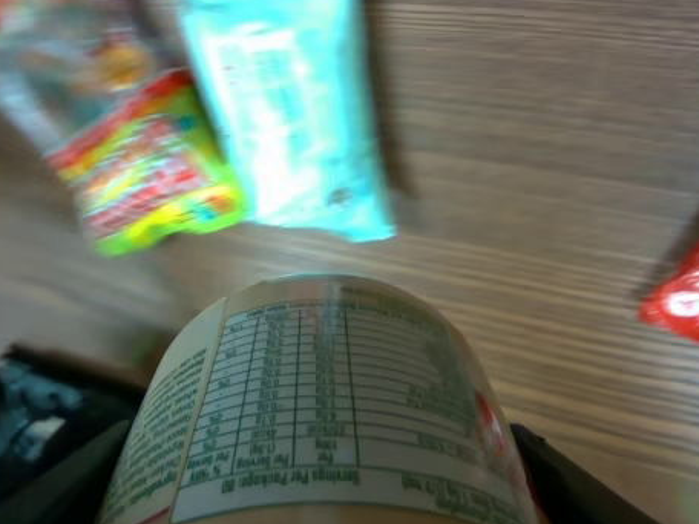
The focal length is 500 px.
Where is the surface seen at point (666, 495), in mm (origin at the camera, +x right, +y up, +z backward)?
(204, -151, -328)

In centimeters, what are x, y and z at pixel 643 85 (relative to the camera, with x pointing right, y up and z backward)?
(11.5, 7.0, -20.1)

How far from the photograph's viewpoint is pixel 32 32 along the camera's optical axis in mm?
233

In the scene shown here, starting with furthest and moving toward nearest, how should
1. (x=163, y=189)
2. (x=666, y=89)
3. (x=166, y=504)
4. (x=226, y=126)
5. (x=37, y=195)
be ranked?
(x=37, y=195)
(x=163, y=189)
(x=226, y=126)
(x=666, y=89)
(x=166, y=504)

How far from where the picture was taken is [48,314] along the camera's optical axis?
0.447 m

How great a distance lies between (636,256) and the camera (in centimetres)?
24.2

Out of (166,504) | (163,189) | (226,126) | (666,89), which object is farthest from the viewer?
(163,189)

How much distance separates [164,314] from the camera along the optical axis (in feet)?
1.276

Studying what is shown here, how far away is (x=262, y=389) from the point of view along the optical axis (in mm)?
70

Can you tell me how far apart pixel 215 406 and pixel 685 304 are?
0.794ft

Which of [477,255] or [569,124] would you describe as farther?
[477,255]

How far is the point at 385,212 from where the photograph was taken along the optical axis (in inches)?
9.83

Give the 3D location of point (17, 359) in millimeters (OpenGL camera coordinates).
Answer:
(-353, -104, -506)

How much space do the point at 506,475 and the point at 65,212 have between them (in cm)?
37.5

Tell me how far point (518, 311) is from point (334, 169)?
0.439 ft

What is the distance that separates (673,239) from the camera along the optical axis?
0.232 metres

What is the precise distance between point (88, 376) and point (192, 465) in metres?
0.494

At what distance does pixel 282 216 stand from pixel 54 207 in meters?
0.218

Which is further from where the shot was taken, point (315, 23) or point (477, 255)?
point (477, 255)

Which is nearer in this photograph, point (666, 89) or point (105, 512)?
point (105, 512)

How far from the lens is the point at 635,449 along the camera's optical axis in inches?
12.30

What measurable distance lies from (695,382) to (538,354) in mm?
78

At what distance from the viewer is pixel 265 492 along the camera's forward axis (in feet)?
0.188
